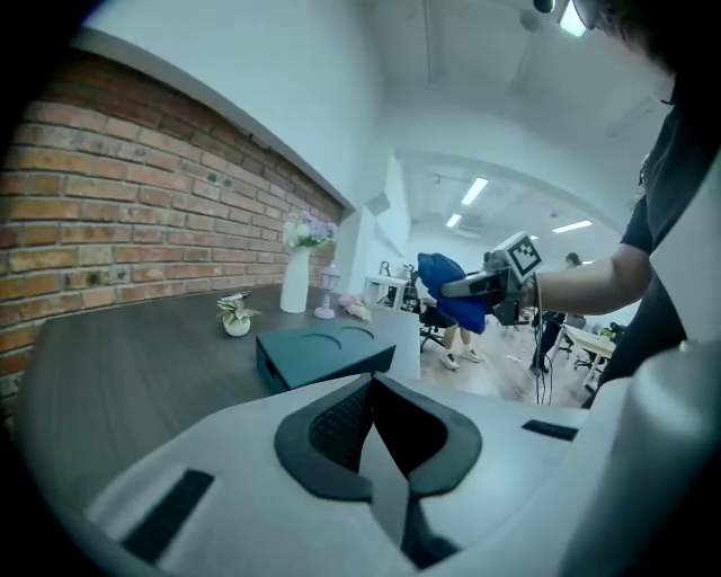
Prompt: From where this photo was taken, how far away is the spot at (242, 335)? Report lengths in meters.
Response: 0.36

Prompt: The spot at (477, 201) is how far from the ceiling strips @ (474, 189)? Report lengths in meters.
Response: 0.67

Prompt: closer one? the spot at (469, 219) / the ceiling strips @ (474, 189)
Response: ceiling strips @ (474, 189)

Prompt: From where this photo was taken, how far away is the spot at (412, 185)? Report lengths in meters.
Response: 3.38

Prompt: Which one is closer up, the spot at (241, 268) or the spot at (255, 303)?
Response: spot at (255, 303)

